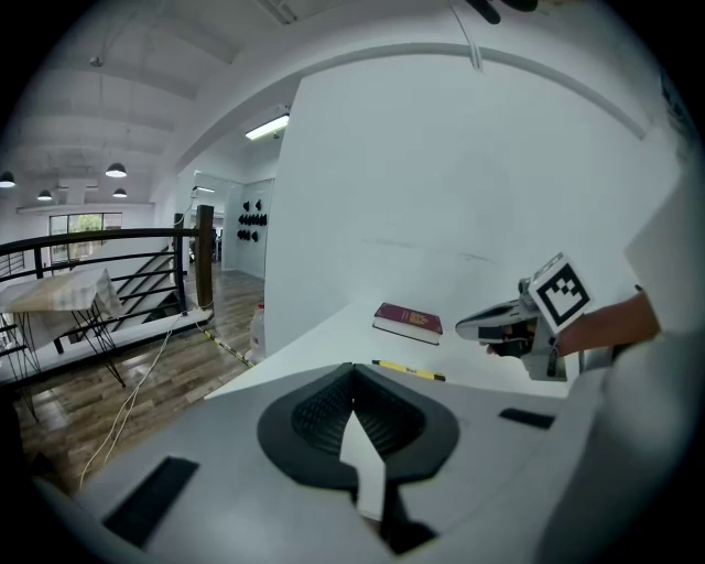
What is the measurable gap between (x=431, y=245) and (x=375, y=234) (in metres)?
0.224

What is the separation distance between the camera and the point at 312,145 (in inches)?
27.78

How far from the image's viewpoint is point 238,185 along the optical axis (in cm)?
366.3

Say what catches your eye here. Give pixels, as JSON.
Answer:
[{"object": "black metal railing", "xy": [99, 235]}]

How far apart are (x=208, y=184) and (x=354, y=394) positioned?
555.3 centimetres

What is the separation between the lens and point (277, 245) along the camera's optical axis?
2.849ft

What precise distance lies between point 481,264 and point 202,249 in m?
2.283

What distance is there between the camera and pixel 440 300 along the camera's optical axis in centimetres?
59.8

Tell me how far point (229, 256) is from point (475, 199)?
17.553 ft

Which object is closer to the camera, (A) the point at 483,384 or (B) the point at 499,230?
(A) the point at 483,384

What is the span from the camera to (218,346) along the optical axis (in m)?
1.286

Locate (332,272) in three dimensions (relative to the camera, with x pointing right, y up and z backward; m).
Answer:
(-0.094, 0.039, -0.759)

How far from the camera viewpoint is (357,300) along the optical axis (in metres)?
0.731

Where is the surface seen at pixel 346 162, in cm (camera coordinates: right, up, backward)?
(-2.8, 53.4, -65.5)

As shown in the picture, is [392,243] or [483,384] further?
[392,243]

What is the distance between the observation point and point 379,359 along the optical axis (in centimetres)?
38.8

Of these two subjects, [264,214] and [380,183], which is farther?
[264,214]

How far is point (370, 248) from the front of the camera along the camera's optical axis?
675 millimetres
